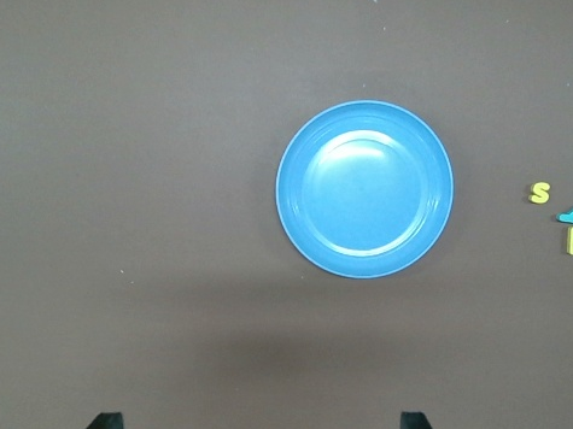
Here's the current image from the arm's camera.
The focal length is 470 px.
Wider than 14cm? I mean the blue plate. Yep
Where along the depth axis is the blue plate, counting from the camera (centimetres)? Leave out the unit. 53.3
